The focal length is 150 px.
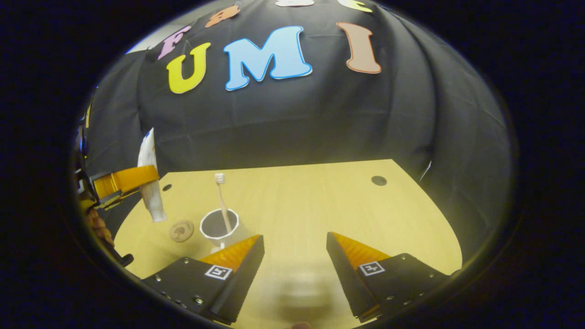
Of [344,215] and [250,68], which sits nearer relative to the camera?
[344,215]

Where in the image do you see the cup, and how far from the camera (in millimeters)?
[219, 228], 262 millimeters

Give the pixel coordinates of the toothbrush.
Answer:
[221, 194]

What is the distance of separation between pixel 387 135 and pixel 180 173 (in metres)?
0.98

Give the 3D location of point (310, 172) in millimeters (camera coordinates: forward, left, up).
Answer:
(530, -60, -16)

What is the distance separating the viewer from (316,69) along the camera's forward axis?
407mm

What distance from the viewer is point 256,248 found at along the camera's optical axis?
0.12 metres

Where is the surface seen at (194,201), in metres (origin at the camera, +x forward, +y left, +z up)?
(0.409, 0.339, -0.128)

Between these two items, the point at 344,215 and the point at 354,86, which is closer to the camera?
the point at 344,215

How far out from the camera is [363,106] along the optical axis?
45.9 centimetres

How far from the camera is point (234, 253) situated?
9.9 centimetres

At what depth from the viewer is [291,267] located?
0.729 feet

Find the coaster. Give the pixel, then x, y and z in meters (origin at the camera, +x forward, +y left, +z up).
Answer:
(181, 230), at (0.283, 0.314, -0.199)

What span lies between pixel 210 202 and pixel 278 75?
55.3 cm

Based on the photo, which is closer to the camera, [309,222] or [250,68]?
[309,222]

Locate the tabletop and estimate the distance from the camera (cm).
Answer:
[320, 214], 34.4 cm

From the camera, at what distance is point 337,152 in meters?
0.57

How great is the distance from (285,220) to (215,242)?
182 mm

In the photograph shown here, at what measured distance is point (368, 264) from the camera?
6.8 cm

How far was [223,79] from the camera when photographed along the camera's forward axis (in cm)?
45.5

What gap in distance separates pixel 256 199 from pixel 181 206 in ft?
0.92
